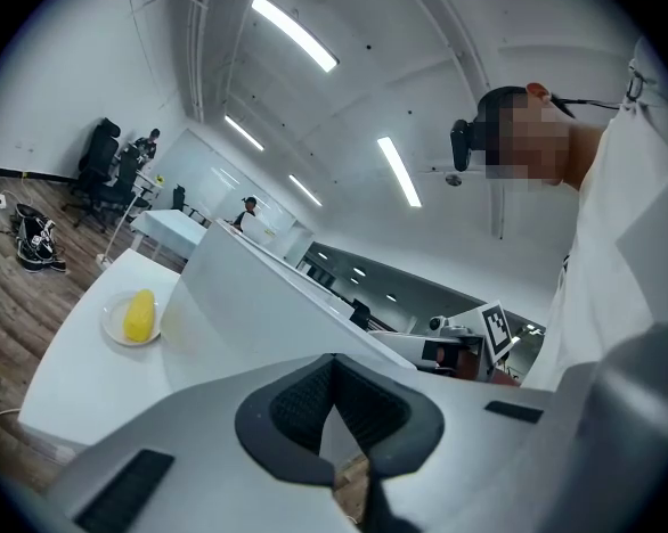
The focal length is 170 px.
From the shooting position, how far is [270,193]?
516.5 cm

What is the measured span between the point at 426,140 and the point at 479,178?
1033 mm

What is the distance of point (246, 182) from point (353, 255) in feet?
12.90

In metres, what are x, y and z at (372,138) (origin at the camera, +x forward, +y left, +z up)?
(2.892, -0.742, 2.504)

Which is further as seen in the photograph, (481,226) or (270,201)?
(270,201)

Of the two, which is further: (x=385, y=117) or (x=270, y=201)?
(x=270, y=201)

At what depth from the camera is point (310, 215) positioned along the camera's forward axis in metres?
6.17

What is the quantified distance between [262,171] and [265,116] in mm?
1670

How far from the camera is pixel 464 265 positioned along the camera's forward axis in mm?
2821

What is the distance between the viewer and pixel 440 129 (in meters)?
1.92

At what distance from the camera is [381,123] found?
2.47m

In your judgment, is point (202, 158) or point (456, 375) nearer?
point (456, 375)

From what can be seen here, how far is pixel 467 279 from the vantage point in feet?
8.84

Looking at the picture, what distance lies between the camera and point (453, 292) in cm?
283.1

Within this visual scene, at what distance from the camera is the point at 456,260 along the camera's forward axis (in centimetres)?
296.0

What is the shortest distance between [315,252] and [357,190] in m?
2.67

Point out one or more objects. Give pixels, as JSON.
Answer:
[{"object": "door", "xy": [266, 313]}, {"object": "plate", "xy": [112, 322]}]

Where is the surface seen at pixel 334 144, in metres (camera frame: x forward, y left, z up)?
(3.598, -0.016, 2.898)
